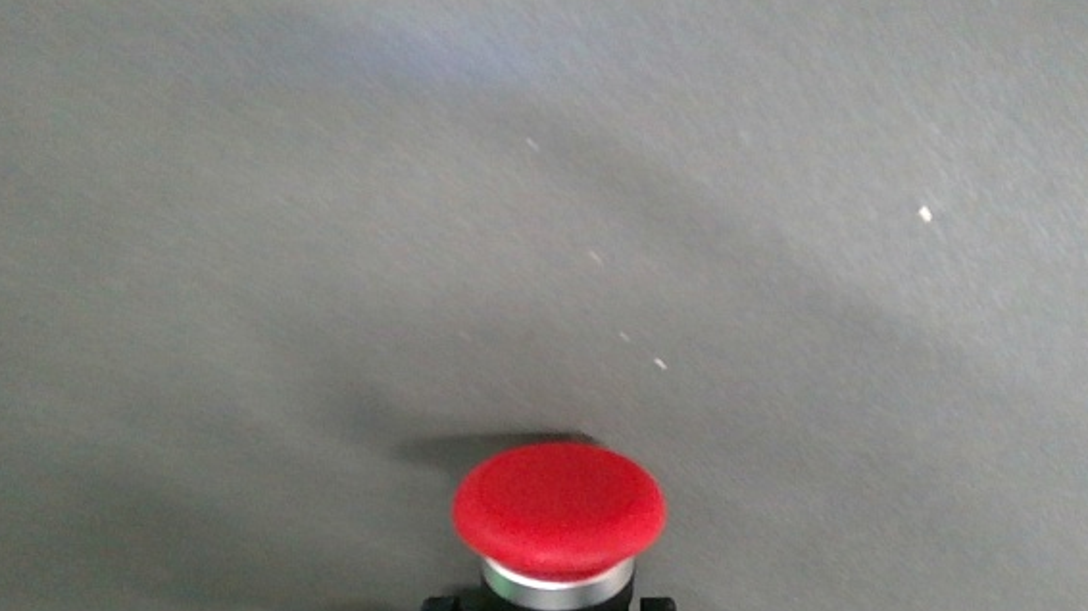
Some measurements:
### Determine whether the red-capped button is narrower than 2.2 centimeters.
no

